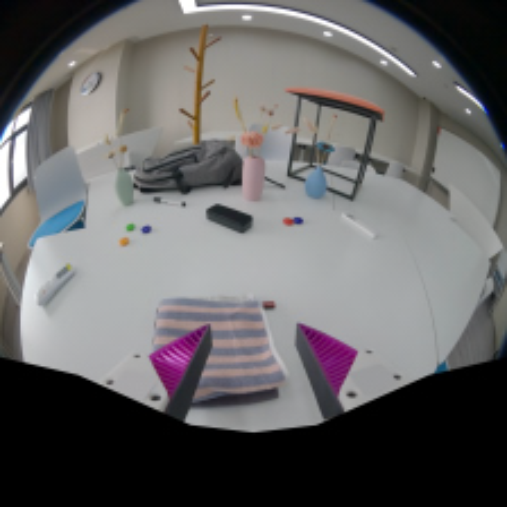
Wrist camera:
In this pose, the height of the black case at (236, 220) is 35 millimetres.
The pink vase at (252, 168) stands 147 millimetres high.
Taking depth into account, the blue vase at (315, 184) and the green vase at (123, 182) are 721 millimetres apart.
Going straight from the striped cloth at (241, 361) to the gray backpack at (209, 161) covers 684 millimetres.
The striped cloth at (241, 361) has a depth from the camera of 248 millimetres.
